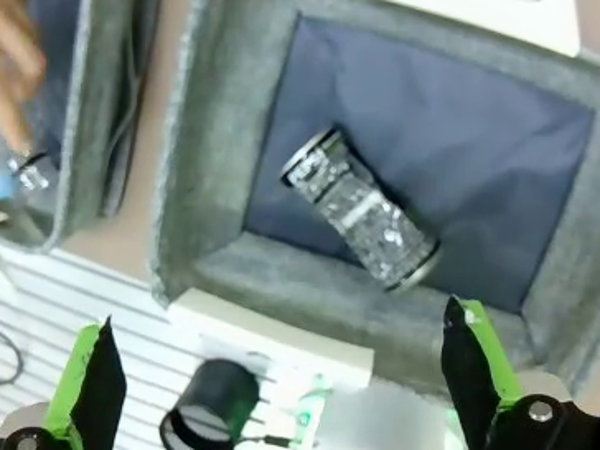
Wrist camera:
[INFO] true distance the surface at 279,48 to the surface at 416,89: 8.9 centimeters
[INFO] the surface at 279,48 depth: 36.2 centimeters
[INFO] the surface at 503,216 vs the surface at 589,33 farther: the surface at 503,216
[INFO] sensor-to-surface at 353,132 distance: 37.8 centimeters
